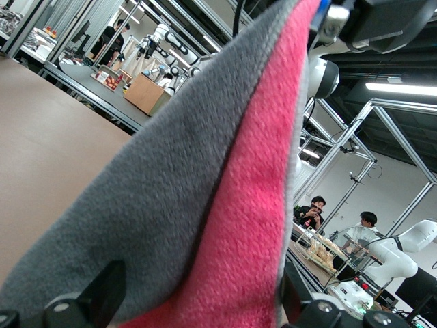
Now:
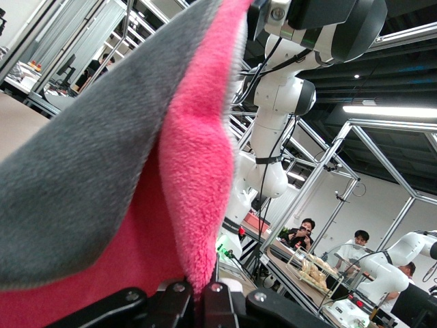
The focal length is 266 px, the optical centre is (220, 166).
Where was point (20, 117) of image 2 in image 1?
[35, 90]
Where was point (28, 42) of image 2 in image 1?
[42, 8]
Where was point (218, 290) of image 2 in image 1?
on the gripper
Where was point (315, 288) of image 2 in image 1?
[322, 268]
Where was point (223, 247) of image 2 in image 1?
hidden
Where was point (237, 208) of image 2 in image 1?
hidden
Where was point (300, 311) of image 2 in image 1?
on the gripper
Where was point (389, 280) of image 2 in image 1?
[397, 266]
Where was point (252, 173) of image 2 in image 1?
hidden
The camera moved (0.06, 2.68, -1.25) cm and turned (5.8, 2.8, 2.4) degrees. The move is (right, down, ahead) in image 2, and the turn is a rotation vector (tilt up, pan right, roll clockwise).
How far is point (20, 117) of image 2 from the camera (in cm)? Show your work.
Match in image 1: (35, 90)
Lens distortion: small
With the camera's turn undone = (35, 90) rotated by (-5.8, -2.8, -2.4) degrees = (17, 124)
Parallax in y = 124 − 117 = 7 px, too small to triangulate
Depth ≈ 98.3 cm
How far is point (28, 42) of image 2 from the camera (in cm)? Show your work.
Match in image 1: (42, 8)
Lens distortion: small
With the camera's turn undone = (42, 8) rotated by (-5.8, -2.8, -2.4) degrees = (27, 45)
Parallax in y = 45 − 42 = 3 px, too small to triangulate
Depth ≈ 116.1 cm
